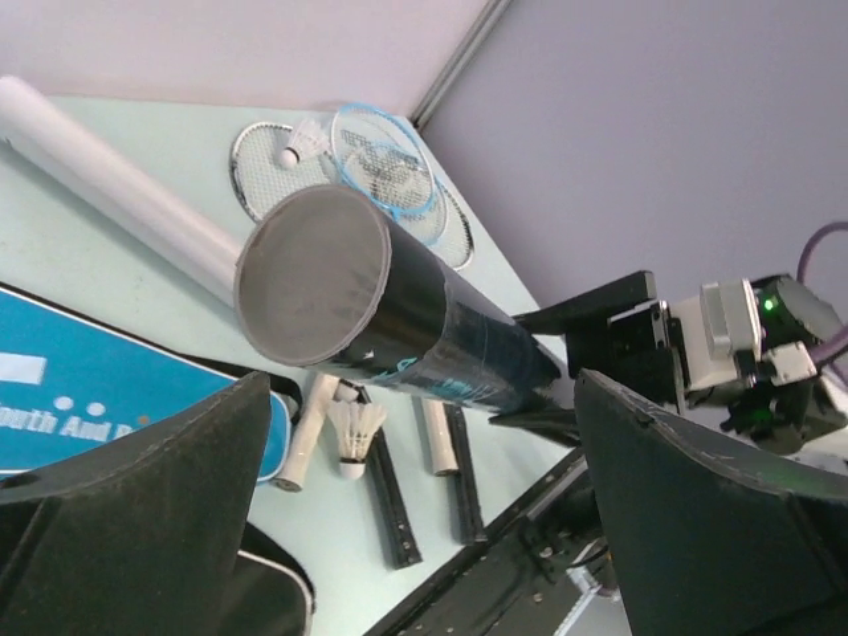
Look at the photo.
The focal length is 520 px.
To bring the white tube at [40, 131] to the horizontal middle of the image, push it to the right.
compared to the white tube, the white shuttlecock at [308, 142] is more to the right in this shot.
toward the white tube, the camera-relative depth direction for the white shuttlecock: closer
